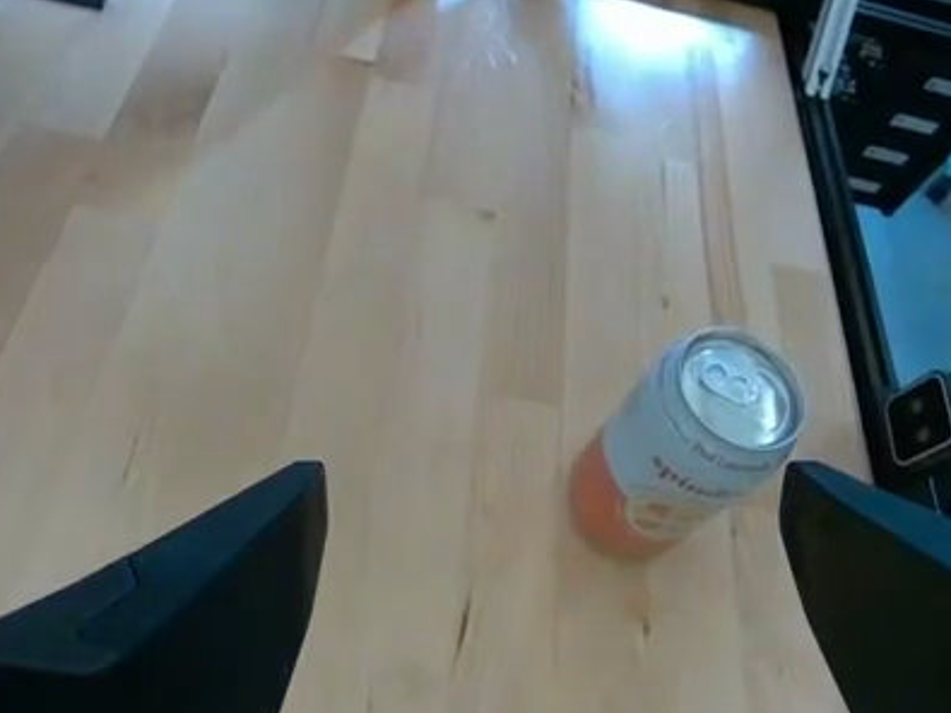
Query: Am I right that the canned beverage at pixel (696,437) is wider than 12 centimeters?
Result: No.
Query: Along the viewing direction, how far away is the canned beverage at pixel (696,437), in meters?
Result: 0.295 meters.
